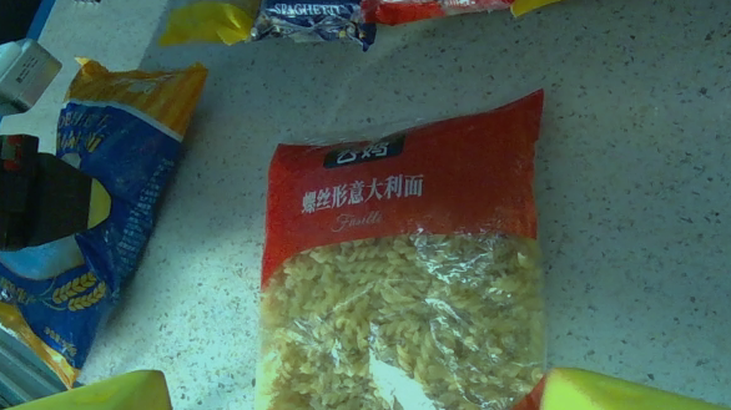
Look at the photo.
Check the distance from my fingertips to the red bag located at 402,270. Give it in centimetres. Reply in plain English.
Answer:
Something like 15.9 centimeters.
